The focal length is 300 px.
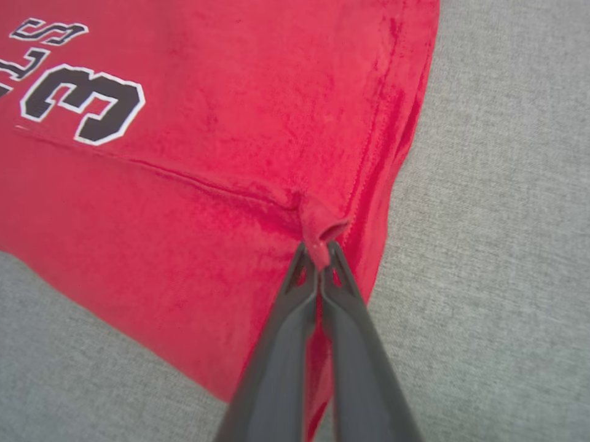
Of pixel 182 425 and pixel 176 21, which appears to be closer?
pixel 182 425

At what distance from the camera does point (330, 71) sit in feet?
0.509

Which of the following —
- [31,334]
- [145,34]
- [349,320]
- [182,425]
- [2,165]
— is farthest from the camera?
[145,34]

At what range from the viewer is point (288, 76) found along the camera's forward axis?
0.157 meters

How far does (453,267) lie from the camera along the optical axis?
12.0 cm

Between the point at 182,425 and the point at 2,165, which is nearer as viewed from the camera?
the point at 182,425

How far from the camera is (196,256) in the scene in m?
0.135

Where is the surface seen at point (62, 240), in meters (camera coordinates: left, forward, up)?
(0.112, 0.146, -0.009)

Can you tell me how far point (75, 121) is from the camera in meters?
0.168

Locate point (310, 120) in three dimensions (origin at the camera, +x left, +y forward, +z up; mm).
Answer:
(-7, 146, 49)

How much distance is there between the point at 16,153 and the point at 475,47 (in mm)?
261

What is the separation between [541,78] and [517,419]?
0.520 ft

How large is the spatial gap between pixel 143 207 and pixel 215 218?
37mm

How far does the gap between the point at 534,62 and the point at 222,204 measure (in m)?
0.178

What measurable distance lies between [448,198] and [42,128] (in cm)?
21.8

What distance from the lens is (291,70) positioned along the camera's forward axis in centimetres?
15.8

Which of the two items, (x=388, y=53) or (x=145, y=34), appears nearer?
(x=388, y=53)

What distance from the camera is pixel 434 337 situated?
0.113 m

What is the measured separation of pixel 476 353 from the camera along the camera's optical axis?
11.0 centimetres

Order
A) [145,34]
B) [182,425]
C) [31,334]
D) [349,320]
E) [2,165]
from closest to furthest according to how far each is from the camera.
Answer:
[349,320], [182,425], [31,334], [2,165], [145,34]

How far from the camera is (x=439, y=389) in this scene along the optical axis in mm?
108

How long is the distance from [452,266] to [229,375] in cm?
9.9

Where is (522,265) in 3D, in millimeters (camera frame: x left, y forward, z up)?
(-92, 117, -18)
